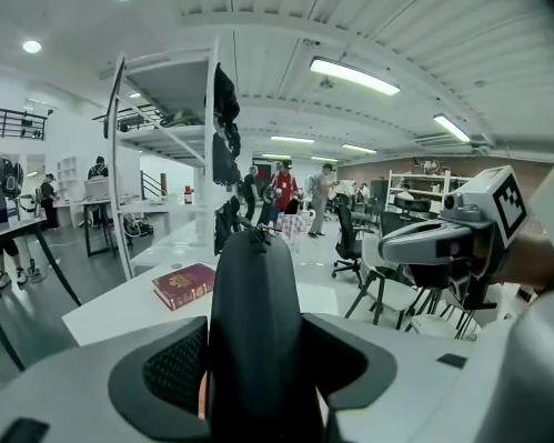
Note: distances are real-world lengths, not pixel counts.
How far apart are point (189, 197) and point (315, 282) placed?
1789mm

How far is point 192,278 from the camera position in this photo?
0.541m

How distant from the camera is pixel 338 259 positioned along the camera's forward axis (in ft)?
9.227

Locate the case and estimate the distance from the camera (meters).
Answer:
(259, 288), 0.101 meters

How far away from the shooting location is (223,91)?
0.746m

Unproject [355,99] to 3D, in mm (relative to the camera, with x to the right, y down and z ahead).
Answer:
(1574, -2351, 2791)

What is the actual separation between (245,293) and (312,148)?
5995 millimetres

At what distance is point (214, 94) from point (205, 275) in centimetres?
91.1

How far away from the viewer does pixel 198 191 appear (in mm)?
2428

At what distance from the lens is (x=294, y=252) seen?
2982mm

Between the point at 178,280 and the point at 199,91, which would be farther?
the point at 199,91

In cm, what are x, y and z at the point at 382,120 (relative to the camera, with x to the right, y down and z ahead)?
(258.2, -243.0, 349.1)

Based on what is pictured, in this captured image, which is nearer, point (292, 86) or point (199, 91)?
point (199, 91)

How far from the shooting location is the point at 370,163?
559.0 centimetres

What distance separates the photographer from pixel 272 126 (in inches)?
181.29

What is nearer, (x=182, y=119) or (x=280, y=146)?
(x=182, y=119)

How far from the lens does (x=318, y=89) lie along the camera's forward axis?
2.597m

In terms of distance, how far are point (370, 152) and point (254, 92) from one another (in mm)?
4577
